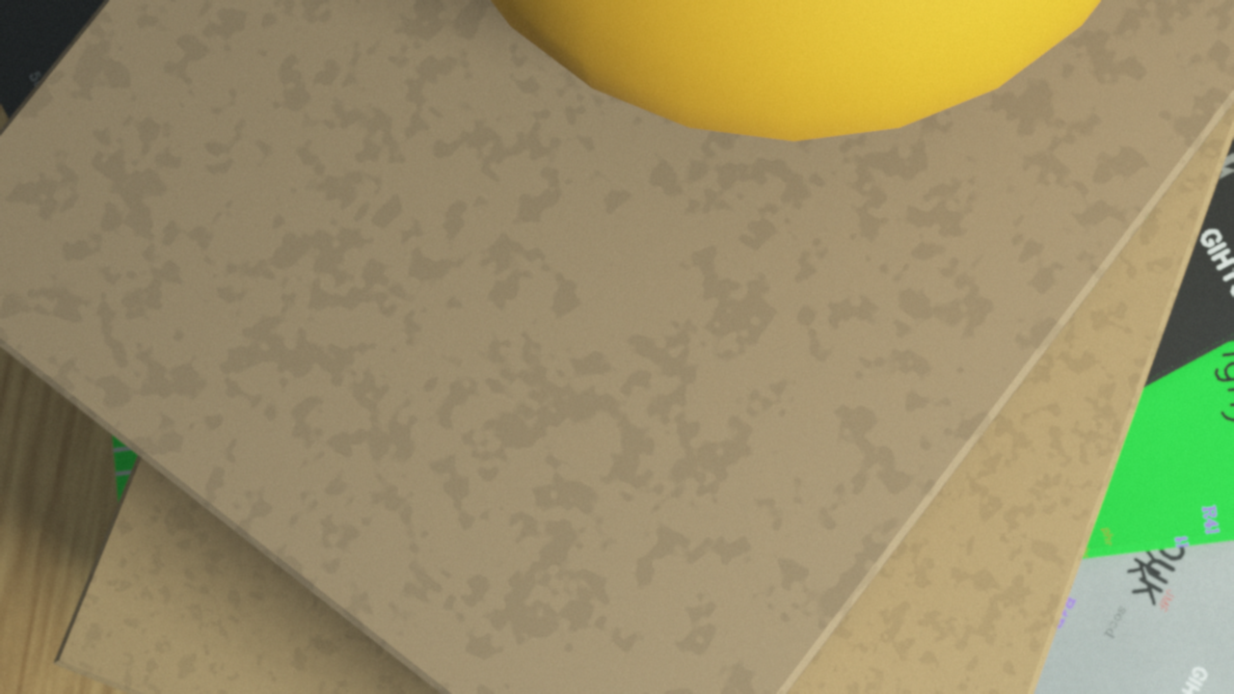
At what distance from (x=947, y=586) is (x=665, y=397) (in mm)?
54

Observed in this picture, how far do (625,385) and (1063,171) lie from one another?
0.182 feet

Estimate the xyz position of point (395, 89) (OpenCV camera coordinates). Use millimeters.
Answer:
(-26, -30, 300)

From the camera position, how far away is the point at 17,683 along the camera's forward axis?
431 mm

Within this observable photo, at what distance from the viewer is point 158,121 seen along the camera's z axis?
30.1cm

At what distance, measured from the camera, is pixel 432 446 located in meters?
0.29

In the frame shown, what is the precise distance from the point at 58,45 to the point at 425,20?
0.302 ft

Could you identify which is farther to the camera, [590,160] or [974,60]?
[590,160]

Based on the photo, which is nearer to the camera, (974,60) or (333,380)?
(974,60)

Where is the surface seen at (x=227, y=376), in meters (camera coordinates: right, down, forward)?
(-0.045, 0.003, 0.296)

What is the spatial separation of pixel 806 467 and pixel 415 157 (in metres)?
0.06

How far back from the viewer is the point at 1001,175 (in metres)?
0.29

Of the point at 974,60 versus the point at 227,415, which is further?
the point at 227,415

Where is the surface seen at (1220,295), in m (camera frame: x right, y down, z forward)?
(0.083, -0.007, 0.357)

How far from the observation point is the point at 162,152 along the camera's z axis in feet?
0.98

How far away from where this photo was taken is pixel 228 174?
299 mm

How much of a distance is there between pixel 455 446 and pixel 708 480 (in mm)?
29

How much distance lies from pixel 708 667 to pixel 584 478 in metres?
0.03

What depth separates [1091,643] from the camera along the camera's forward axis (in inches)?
15.51

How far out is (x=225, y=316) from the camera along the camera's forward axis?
0.30 metres

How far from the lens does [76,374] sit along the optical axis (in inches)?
11.69
